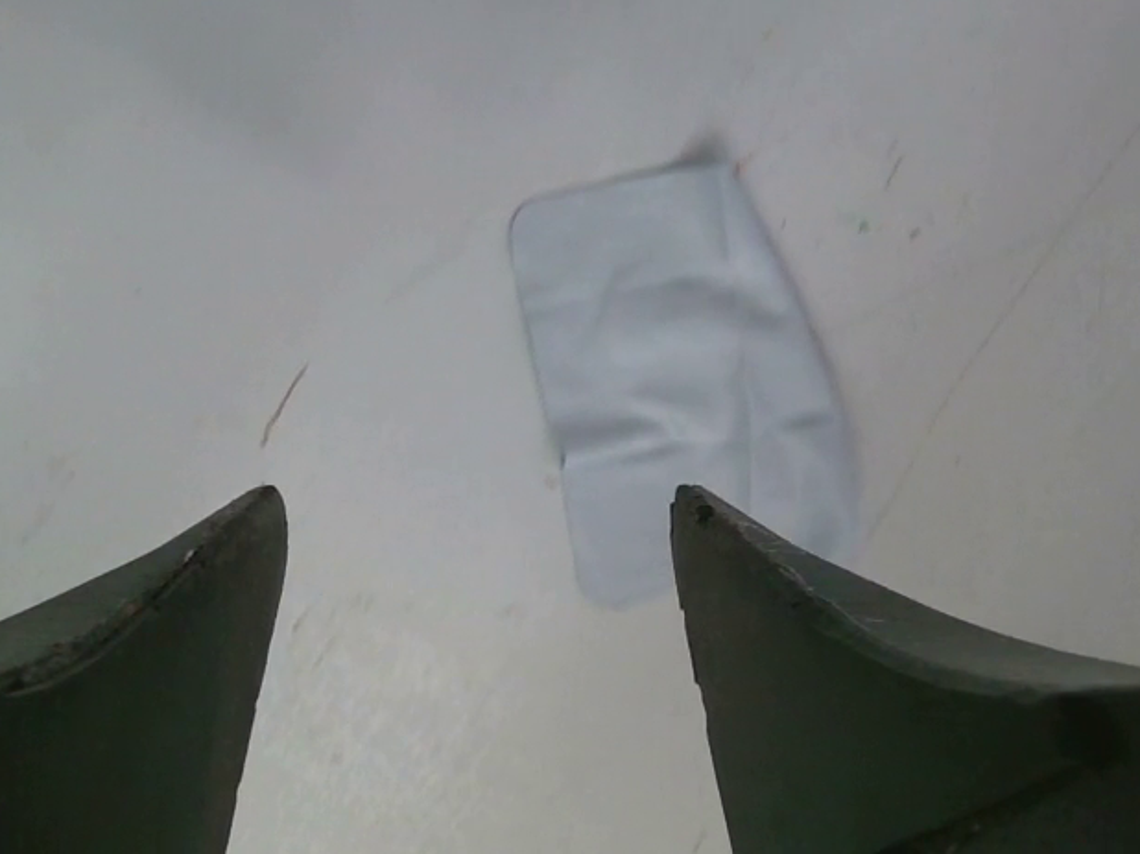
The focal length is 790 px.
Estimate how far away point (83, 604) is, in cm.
9.1
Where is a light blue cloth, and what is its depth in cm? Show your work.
Location: (690, 397)
Endpoints: (544, 409), (819, 352)
Span in pixels = sqrt((819 - 544)^2 + (409 - 352)^2) = 281 px
Actual span ≈ 8.8 cm
Distance from the camera = focal length * actual span / span in pixels = 790 * 8.8 / 281 = 24.7 cm
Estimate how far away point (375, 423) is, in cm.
22.9
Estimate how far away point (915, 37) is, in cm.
22.6
